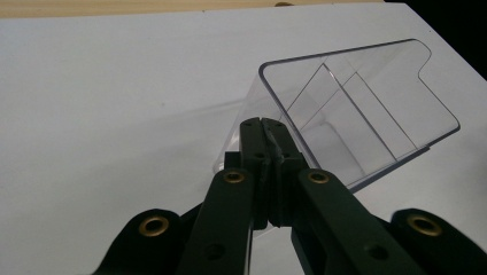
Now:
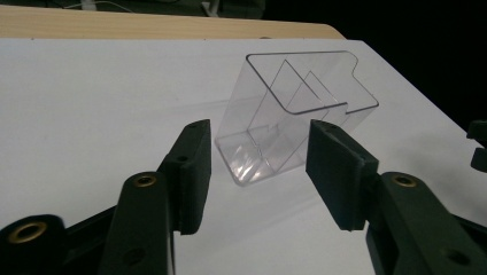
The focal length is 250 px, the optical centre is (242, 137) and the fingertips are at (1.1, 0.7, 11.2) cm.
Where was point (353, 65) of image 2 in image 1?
[422, 61]
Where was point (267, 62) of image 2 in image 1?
[293, 70]
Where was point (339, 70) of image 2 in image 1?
[398, 66]
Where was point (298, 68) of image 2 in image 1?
[338, 71]
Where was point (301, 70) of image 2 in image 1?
[343, 73]
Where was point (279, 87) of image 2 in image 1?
[303, 103]
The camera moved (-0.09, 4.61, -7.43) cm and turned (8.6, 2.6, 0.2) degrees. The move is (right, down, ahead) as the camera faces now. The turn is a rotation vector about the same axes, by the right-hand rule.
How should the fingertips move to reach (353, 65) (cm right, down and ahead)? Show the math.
Same point in image 1: (422, 61)
Lens distortion: small
Corrected for the turn = (422, 61) rotated by (-8.6, -2.6, -0.2) degrees = (400, 102)
Disparity in x = 400 - 353 = 47 px
Pixels from centre = 400 - 242 = 158 px
Depth = (focal length * move right - pixels from centre * move ahead) / disparity = (250 * (-0.09) - 158 * (-7.43)) / 47 = (-22.5 - (-1173.94)) / 47 = 1151.44 / 47 = 24.5 cm
Right of the camera = (x - centre x) * depth / focal length = (353 - 242) * 24.5 / 250 = 10.9 cm
Down from the camera = (y - centre y) * depth / focal length = (65 - 137) * 24.5 / 250 = -7.1 cm
From the fingertips = (right, down, depth) - fingertips = (10.9, -7.1, 24.5) - (1.1, 0.7, 11.2) = (9.8, -7.8, 13.3) cm
Would closing now pinch that exact spot? no
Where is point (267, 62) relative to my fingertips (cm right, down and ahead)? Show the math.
Same point in image 1: (293, 70)
Lens distortion: small
Corrected for the turn = (293, 70) rotated by (-8.6, -2.6, -0.2) degrees = (280, 109)
Disparity in y = 109 - 62 = 47 px
Pixels from centre = 109 - 137 = -28 px
Depth = (focal length * move down - pixels from centre * move ahead) / disparity = (250 * 4.61 - (-28) * (-7.43)) / 47 = (1152.5 - 208.04) / 47 = 944.46 / 47 = 20.1 cm
Right of the camera = (x - centre x) * depth / focal length = (267 - 242) * 20.1 / 250 = 2.0 cm
Down from the camera = (y - centre y) * depth / focal length = (62 - 137) * 20.1 / 250 = -6.0 cm
From the fingertips = (right, down, depth) - fingertips = (2.0, -6.0, 20.1) - (1.1, 0.7, 11.2) = (0.9, -6.7, 8.9) cm
Would closing now pinch that exact spot? no
